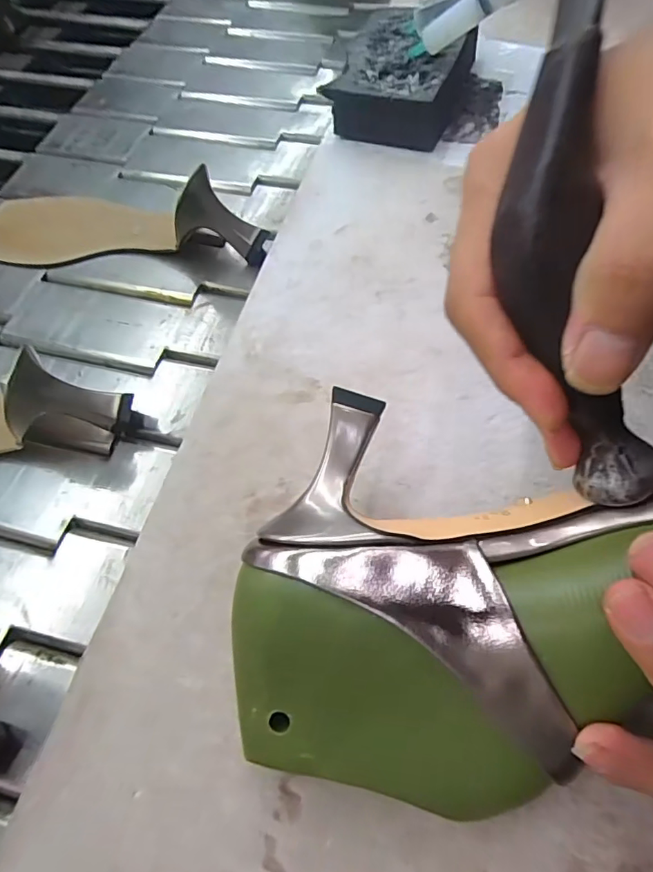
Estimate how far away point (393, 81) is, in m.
0.35
